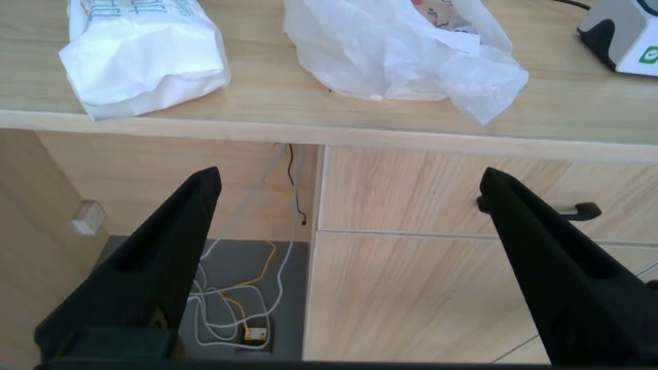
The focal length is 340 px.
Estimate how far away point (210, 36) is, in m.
0.255
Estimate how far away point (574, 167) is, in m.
0.320
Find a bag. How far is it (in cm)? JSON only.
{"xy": [400, 46], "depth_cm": 22.8}
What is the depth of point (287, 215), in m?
1.156
